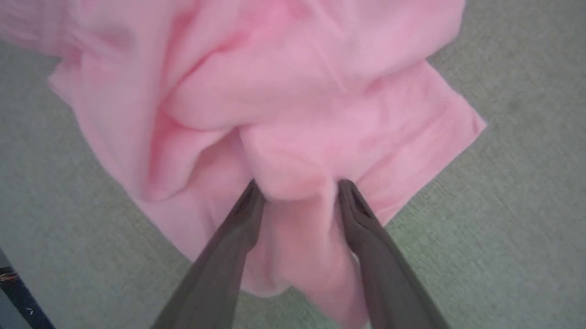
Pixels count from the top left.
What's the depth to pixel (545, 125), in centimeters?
Close to 10.7 cm.
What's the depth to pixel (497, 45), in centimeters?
Close to 11.5 cm.
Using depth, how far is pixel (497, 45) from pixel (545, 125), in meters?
Somewhere around 0.048 m.
